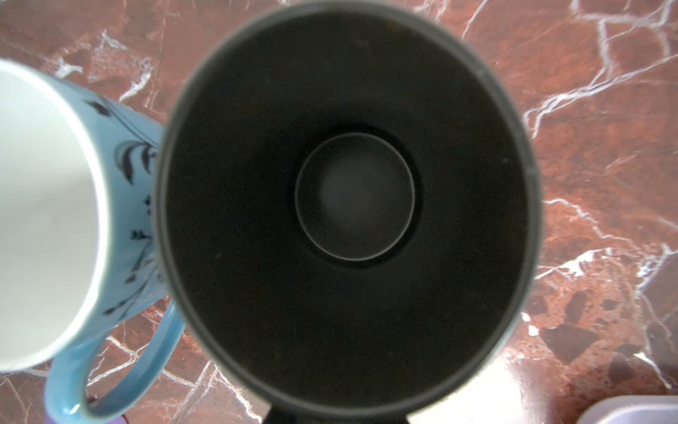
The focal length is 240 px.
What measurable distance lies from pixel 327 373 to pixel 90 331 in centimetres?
7.0

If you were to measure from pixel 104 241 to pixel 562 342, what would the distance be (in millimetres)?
228

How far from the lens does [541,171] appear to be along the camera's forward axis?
0.473 ft

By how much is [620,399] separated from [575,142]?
0.461ft

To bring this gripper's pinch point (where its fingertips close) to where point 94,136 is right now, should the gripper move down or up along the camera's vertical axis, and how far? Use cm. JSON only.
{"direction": "up", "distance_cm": 6.9}

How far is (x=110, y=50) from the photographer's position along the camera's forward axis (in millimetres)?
173

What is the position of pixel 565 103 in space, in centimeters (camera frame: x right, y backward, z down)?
(13.5, -14.1, -6.0)

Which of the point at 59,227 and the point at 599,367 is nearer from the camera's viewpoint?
the point at 59,227

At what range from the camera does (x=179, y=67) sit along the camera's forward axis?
168mm

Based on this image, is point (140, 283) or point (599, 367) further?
point (599, 367)

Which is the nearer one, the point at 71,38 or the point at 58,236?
the point at 58,236

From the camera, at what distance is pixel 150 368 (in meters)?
0.12

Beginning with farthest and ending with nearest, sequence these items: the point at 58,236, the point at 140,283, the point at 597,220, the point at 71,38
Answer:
the point at 71,38, the point at 597,220, the point at 58,236, the point at 140,283

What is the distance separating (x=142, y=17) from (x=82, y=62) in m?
0.06

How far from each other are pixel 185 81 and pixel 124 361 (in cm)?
20.4

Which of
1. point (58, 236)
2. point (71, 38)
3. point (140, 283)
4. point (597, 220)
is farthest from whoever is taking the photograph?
point (71, 38)

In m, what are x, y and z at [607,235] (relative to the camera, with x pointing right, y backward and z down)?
(0.161, -0.142, 0.014)

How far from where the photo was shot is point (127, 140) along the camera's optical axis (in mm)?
70

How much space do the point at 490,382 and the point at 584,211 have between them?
0.12m

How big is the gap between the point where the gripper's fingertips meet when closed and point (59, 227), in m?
0.14

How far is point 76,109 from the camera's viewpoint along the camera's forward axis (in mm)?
62

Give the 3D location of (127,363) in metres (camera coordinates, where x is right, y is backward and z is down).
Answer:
(-0.163, -0.184, 0.111)

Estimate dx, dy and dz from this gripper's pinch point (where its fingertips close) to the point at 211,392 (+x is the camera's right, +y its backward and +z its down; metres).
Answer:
(-0.093, -0.083, 0.075)

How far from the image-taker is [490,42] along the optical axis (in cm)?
14.4

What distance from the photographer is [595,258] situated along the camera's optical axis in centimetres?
14.3

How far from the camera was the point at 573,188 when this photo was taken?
0.468 feet

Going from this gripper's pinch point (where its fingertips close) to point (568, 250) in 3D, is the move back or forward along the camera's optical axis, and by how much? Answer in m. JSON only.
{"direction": "forward", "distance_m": 0.051}
